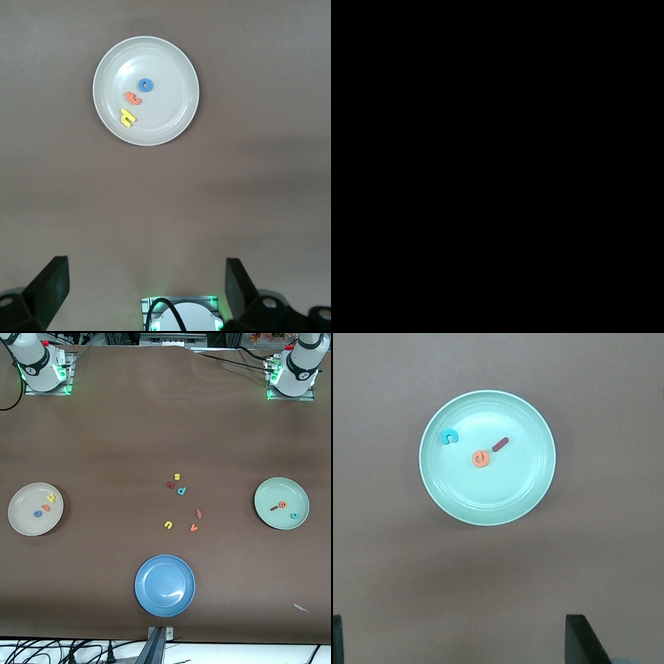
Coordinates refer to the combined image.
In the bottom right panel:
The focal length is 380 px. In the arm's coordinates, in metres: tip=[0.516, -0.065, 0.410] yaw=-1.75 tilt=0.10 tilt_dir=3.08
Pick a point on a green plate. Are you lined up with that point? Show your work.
Green plate: pixel (456, 501)
Spot straight below the gripper: (468, 471)
Gap right in the picture ≈ -0.019 m
Gap up in the picture ≈ -0.045 m
Picture right, in the arm's axes = (cos(yaw), sin(yaw)) = (cos(-1.75), sin(-1.75)) = (-0.178, -0.984)
Picture up, in the arm's axes = (-sin(yaw), cos(yaw)) = (0.984, -0.178)
Move = gap right × picture right + gap up × picture up = -0.019 × (-0.178, -0.984) + (-0.045) × (0.984, -0.178) = (-0.041, 0.027) m
Goal = tip + move = (0.516, -0.065) + (-0.041, 0.027) = (0.475, -0.038) m
Distance to move = √((-0.041)² + 0.027²) = 0.049 m
Lined up (within 0.02 m)? 0.049 ≥ 0.02, so no
